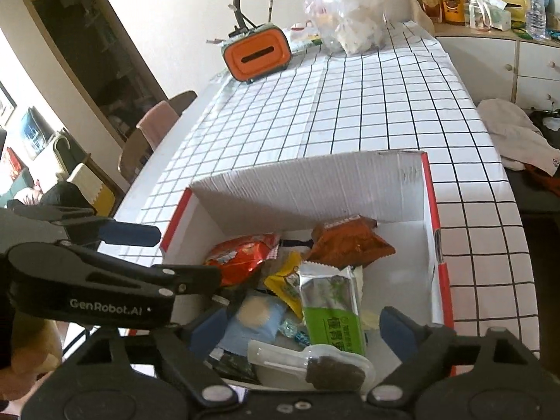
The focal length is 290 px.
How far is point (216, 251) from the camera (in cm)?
34.5
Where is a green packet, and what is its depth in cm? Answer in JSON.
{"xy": [330, 295], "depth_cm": 23.6}
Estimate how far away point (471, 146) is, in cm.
37.6
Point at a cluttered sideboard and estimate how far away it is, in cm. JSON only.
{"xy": [495, 64], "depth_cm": 64.5}
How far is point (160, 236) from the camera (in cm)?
23.0
